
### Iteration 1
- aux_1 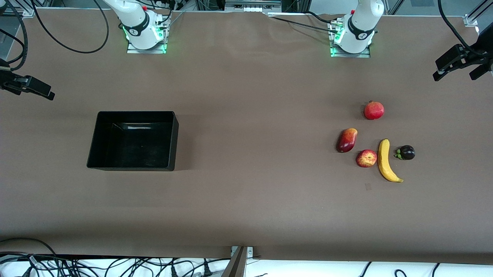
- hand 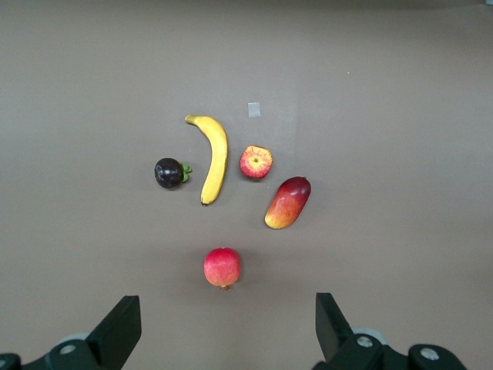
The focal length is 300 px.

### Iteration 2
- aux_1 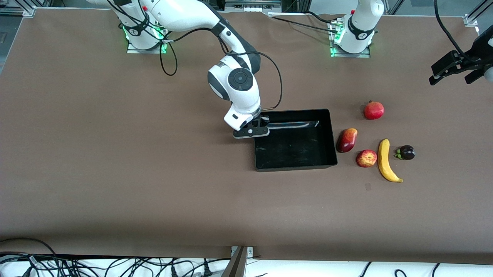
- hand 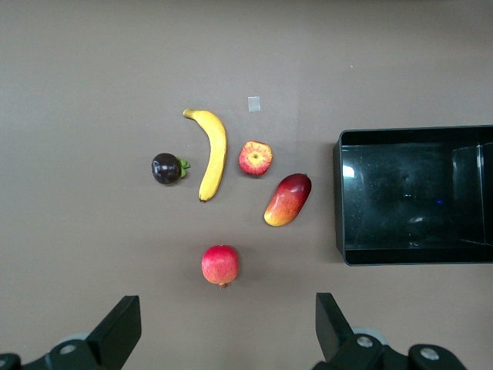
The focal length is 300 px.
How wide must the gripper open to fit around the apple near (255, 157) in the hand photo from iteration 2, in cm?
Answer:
Probably around 6.3 centimeters.
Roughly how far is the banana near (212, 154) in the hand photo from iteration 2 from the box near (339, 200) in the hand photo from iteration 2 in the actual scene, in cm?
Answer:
I'd say 26.3 centimeters.
